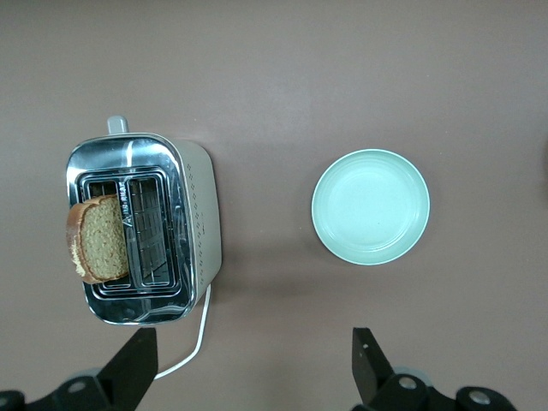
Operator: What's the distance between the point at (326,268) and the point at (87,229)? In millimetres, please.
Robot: Just about 389 mm.
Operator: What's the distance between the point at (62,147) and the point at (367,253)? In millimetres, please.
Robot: Just about 579 mm.
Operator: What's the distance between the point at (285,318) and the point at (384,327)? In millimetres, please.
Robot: Just about 185 mm.
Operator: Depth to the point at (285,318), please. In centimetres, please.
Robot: 62.0 cm from the camera.
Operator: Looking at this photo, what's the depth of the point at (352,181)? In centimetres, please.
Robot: 57.5 cm.
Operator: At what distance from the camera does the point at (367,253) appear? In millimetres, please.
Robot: 587 mm.
